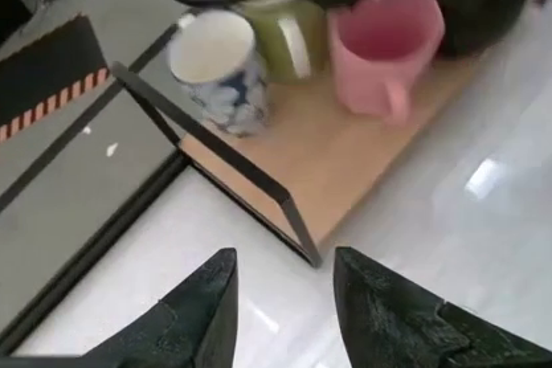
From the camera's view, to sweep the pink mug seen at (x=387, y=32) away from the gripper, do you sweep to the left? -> no
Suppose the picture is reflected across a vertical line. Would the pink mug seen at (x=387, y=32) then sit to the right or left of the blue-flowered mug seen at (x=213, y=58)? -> left
